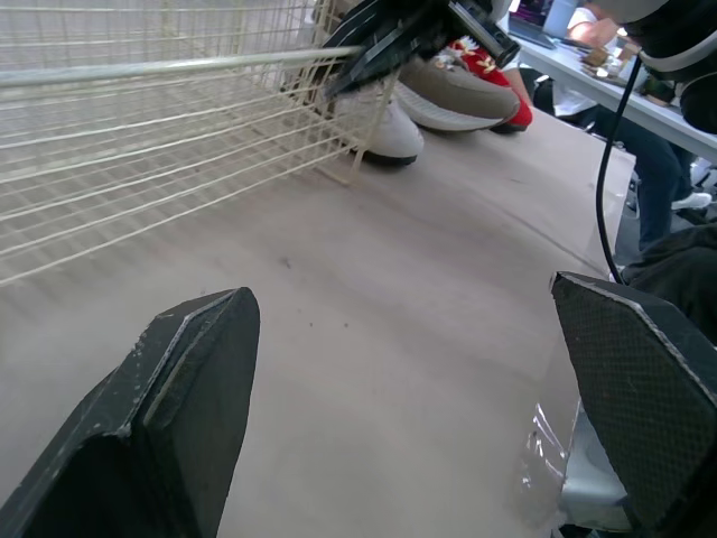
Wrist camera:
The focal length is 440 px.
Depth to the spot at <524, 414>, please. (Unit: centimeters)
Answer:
In camera coordinates, the spot at <524, 414> has a depth of 21.4 cm.
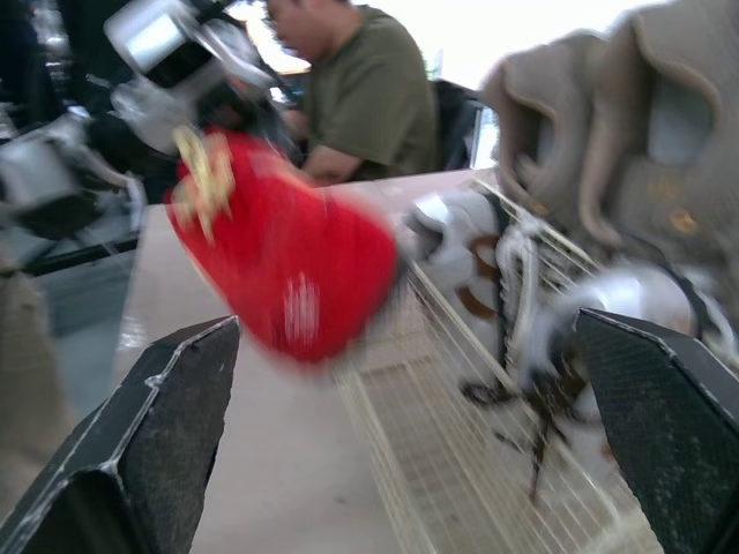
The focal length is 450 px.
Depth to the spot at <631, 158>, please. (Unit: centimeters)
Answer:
In camera coordinates, the spot at <631, 158> has a depth of 23.4 cm.
